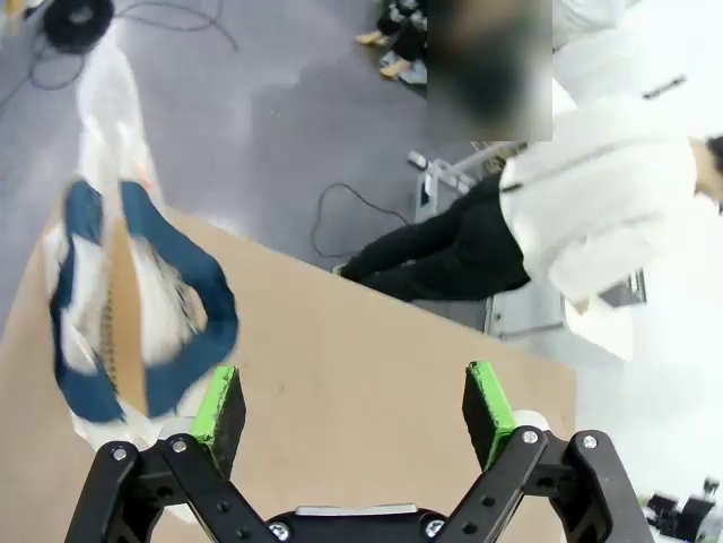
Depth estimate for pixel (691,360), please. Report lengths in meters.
About 1.0 metres.

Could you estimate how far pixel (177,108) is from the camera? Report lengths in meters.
About 1.5 metres.

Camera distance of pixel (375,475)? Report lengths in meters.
About 0.6 metres.

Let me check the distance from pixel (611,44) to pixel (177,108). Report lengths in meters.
About 2.6 metres.

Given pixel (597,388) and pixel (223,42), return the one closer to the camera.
Pixel (597,388).

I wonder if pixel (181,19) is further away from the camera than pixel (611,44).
No.

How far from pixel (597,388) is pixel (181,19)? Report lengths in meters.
About 2.5 metres.

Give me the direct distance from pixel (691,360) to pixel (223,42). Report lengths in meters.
About 2.4 metres.

